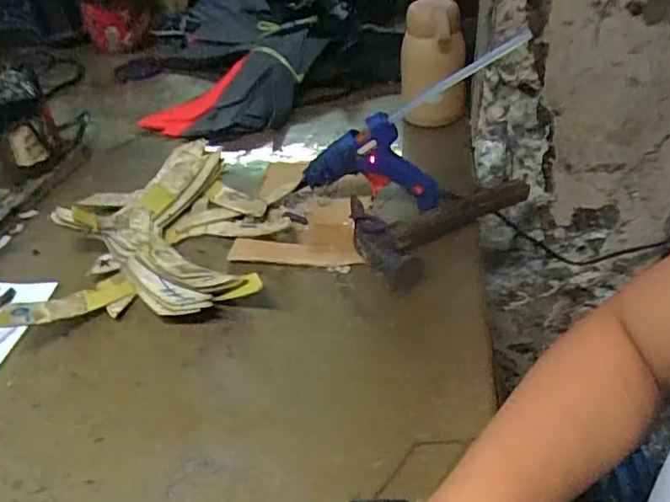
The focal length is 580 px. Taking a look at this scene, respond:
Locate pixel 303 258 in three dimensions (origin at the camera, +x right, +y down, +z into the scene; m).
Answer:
(-0.027, 0.006, 0.521)

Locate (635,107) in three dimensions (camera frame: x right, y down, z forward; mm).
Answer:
(272, -130, 508)

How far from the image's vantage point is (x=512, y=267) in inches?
25.81

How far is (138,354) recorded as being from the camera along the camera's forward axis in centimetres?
44.7

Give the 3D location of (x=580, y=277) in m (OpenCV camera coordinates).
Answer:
(0.278, 0.030, 0.642)

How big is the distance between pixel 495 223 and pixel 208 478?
1.354ft

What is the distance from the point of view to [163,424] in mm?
397

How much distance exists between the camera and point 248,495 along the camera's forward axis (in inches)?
13.79

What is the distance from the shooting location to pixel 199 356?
44.4cm

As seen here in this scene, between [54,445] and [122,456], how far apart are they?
47 mm

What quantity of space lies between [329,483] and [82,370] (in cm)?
20.9

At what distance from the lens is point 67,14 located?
99.1 centimetres

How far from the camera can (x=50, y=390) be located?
1.389 feet

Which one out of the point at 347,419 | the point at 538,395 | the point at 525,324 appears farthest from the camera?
the point at 525,324

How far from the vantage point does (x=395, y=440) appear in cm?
37.3

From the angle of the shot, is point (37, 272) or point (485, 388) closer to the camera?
point (485, 388)

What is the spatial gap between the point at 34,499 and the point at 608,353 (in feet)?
1.156

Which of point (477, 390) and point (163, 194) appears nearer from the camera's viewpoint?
point (477, 390)

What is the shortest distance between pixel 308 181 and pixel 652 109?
0.325 metres

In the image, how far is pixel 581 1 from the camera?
466 mm

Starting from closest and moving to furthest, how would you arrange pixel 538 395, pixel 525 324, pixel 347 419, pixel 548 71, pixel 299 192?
1. pixel 538 395
2. pixel 347 419
3. pixel 548 71
4. pixel 299 192
5. pixel 525 324

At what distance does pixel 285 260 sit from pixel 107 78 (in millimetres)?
611

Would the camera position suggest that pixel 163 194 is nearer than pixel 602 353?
No
